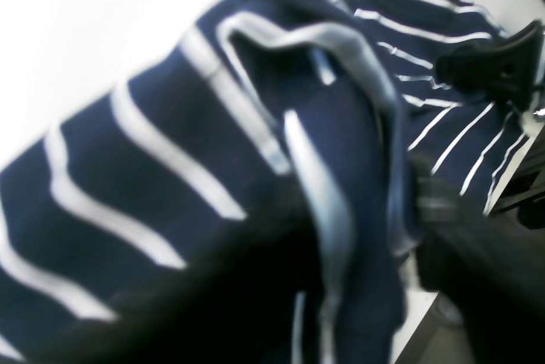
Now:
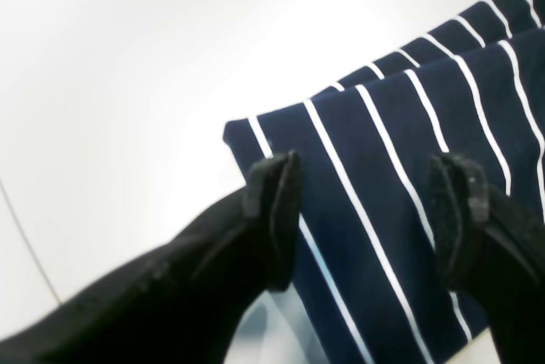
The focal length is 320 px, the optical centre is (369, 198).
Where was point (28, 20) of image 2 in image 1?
out of view
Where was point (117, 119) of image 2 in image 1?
out of view
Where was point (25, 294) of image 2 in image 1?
out of view
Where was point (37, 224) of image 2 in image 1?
out of view
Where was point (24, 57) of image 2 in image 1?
out of view
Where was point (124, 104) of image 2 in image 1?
out of view
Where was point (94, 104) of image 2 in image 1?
out of view
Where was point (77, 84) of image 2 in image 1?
out of view
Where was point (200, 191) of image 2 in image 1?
out of view
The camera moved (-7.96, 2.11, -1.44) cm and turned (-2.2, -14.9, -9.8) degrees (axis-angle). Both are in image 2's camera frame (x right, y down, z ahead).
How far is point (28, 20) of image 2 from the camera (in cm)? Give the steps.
In image 1: out of view, so can't triangulate
Depth by eye ≈ 16.8 cm
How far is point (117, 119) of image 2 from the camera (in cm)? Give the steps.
In image 1: out of view, so can't triangulate
Depth by eye ≈ 17.3 cm
